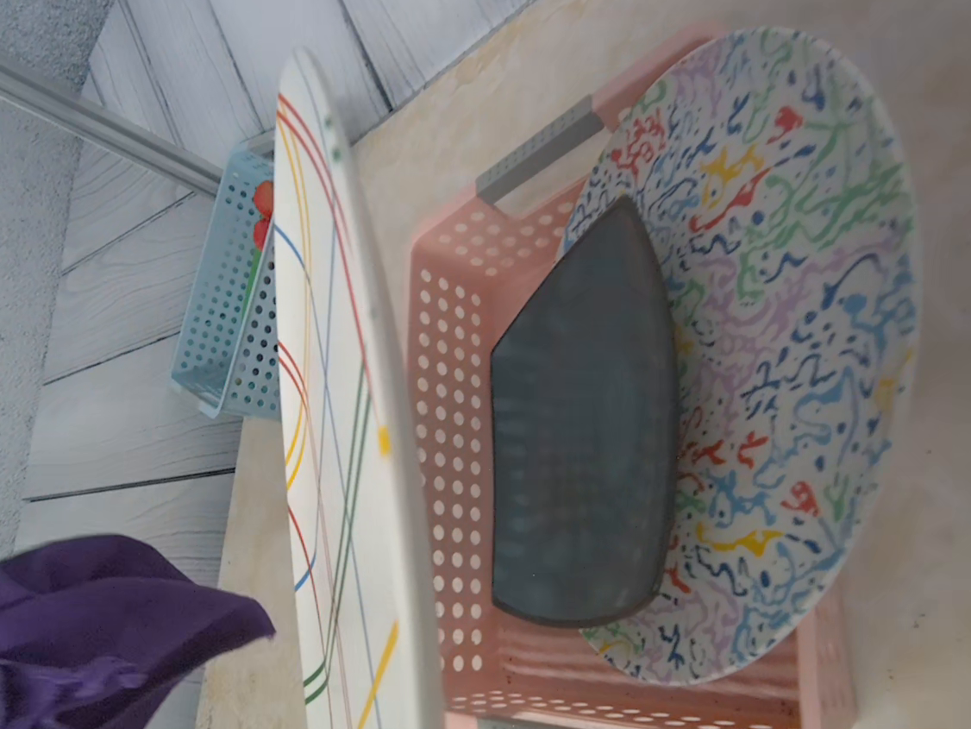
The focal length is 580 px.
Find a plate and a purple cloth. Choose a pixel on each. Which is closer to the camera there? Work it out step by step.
Plate: at (752, 156), depth ≈ 20.9 cm
Purple cloth: at (91, 624), depth ≈ 29.4 cm
Compare the depths: 20.9 < 29.4
Closer: plate
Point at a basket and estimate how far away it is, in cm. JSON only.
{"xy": [234, 279], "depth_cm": 73.1}
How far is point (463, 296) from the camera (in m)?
0.40
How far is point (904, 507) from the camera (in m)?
0.23
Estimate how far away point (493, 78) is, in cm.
47.4
